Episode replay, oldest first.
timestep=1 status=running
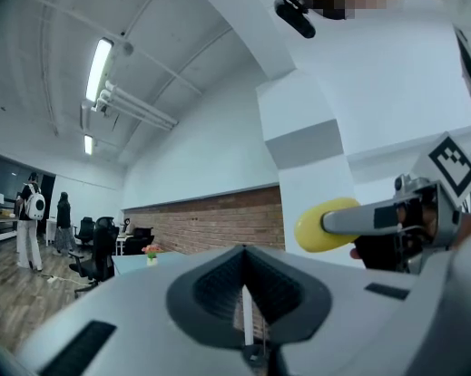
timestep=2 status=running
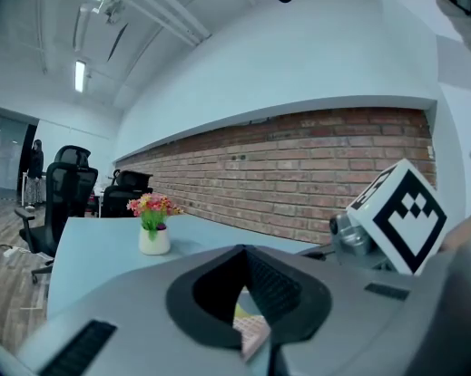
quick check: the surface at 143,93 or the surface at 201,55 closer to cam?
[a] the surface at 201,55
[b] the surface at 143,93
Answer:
a
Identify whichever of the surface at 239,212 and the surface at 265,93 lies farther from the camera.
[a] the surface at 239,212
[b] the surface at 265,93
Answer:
a
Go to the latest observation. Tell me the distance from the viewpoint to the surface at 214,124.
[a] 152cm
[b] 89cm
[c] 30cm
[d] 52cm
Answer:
b
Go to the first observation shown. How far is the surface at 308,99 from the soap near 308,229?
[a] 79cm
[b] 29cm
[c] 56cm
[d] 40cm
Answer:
a
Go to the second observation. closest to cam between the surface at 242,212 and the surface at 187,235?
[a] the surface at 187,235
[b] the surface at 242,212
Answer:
a
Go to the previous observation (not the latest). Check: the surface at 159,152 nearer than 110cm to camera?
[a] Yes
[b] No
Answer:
b
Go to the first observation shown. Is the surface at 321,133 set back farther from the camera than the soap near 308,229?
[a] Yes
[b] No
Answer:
a
